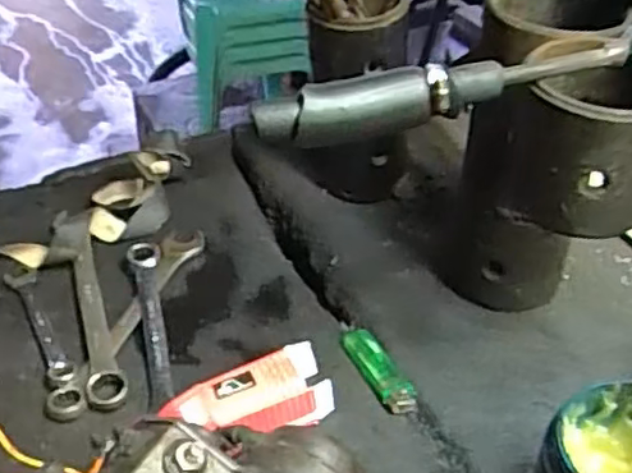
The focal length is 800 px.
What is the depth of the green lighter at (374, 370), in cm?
56.2
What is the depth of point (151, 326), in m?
0.584
